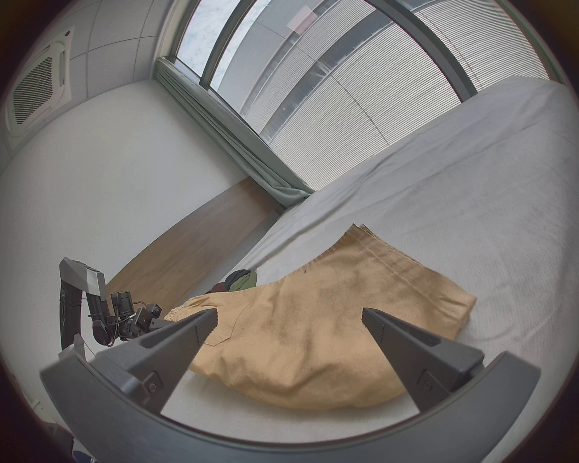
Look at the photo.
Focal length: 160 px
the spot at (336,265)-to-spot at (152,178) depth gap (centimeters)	63
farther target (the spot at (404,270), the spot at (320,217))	spot at (320,217)
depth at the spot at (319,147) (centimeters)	103
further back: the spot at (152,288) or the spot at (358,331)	spot at (152,288)
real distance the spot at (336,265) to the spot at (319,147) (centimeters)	103
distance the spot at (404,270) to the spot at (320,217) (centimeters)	39
